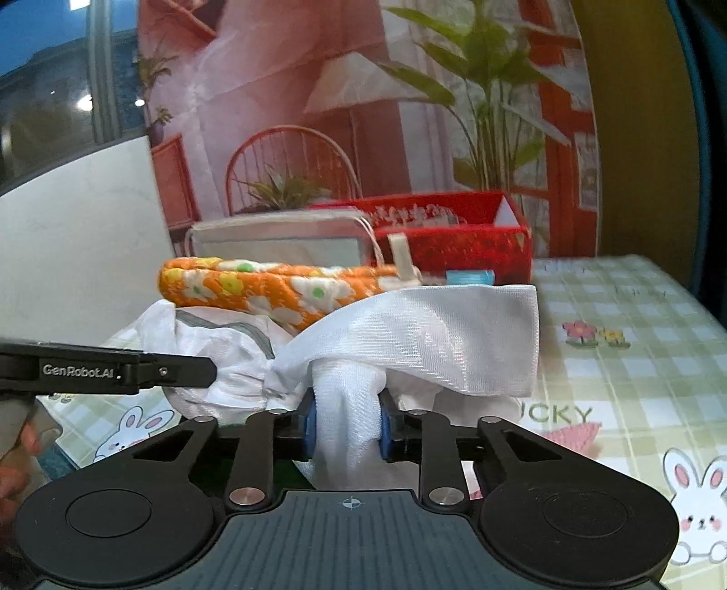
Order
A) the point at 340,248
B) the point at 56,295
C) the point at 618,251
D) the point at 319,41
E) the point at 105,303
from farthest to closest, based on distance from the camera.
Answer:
the point at 105,303 > the point at 56,295 > the point at 319,41 > the point at 618,251 > the point at 340,248

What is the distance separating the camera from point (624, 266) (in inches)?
17.23

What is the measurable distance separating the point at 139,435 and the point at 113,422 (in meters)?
0.059

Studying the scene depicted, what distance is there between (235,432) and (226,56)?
3.270 feet

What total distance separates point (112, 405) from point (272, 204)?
661 millimetres

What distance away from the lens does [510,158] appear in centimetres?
54.5

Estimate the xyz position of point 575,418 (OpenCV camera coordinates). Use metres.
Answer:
(0.178, 0.078, 0.207)

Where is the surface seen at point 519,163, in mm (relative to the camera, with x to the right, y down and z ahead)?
(337, -297, 542)

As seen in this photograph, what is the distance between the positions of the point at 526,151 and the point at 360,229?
1.771 ft

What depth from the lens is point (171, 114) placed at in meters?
0.842

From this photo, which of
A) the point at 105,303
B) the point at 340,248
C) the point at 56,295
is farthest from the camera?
the point at 105,303

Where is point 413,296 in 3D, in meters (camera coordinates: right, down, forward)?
(0.029, -0.009, 0.140)

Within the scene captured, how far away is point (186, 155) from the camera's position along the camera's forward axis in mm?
890

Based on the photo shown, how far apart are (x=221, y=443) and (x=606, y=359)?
1.098ft

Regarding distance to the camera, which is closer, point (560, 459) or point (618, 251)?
point (560, 459)

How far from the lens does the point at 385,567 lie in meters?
0.040

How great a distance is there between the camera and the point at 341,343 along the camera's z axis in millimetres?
132

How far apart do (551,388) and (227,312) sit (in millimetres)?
266

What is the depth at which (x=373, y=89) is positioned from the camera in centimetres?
59.5

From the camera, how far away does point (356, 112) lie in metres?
0.636

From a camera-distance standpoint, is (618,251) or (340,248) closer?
(340,248)

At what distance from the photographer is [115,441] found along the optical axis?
0.880ft
